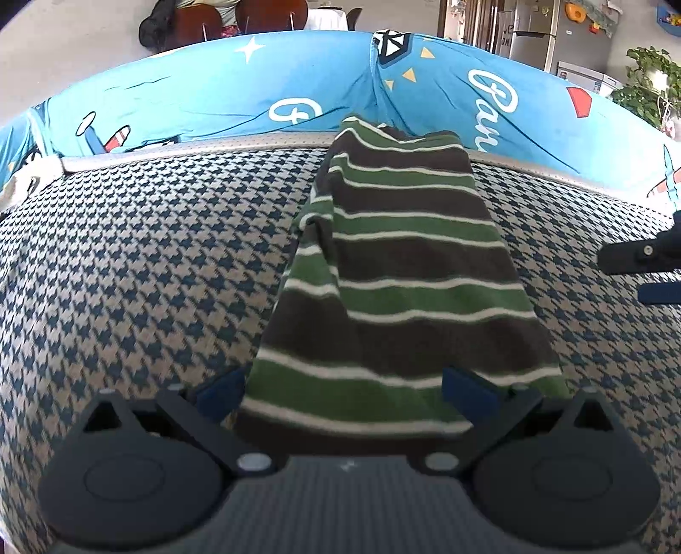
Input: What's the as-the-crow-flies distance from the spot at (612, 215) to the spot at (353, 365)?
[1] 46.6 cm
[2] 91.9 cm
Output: [1]
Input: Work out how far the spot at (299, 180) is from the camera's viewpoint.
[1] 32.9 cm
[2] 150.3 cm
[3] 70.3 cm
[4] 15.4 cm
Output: [1]
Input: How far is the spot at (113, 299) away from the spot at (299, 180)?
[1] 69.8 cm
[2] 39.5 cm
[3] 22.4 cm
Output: [3]
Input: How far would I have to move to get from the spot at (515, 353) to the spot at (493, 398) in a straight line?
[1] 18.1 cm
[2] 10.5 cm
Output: [2]
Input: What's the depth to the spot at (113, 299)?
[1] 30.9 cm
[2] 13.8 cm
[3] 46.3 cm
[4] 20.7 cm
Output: [4]
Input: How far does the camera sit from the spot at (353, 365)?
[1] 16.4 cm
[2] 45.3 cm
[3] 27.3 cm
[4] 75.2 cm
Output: [1]
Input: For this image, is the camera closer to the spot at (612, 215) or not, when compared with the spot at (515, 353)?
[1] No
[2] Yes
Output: [1]
